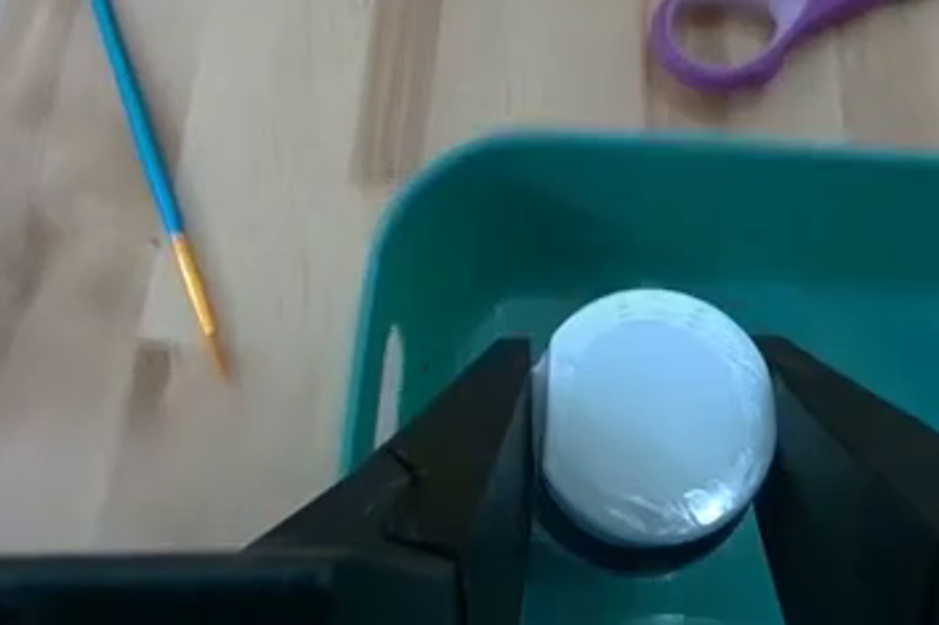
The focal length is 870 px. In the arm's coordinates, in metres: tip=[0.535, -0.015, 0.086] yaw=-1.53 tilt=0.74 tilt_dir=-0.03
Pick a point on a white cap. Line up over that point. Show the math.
White cap: at (653, 394)
Going straight down, the gripper lands at: (643, 370)
Gap right in the picture ~ -0.001 m
Gap up in the picture ~ -0.006 m
Picture right, in the arm's axes = (cos(yaw), sin(yaw)) = (cos(-1.53), sin(-1.53)) = (0.041, -0.999)
Picture up, in the arm's axes = (-sin(yaw), cos(yaw)) = (0.999, 0.041)
Move = gap right * picture right + gap up * picture up = -0.001 * (0.041, -0.999) + (-0.006) * (0.999, 0.041) = (-0.006, 0.001) m
Target = tip + move = (0.535, -0.015) + (-0.006, 0.001) = (0.529, -0.014) m
Length of the move = sqrt((-0.006)**2 + 0.001**2) = 0.006 m
Already lined up (within 0.02 m)? 0.006 < 0.02, so yes
